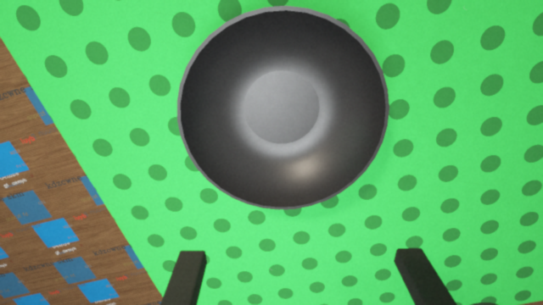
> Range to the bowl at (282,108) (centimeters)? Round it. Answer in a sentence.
The bowl at (282,108) lies at roughly 29 cm from the camera.
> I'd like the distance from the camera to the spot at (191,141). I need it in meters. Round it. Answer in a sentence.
The spot at (191,141) appears at a camera distance of 0.26 m.
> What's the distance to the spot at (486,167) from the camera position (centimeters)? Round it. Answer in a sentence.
The camera sees the spot at (486,167) at a depth of 32 cm.
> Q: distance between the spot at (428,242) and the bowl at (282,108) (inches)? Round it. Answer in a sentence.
The bowl at (282,108) lies at a distance from the spot at (428,242) of about 10 in.
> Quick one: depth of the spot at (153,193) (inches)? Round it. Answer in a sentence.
Along the camera's viewing axis, the spot at (153,193) is 13 in out.
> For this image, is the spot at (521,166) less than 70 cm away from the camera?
yes
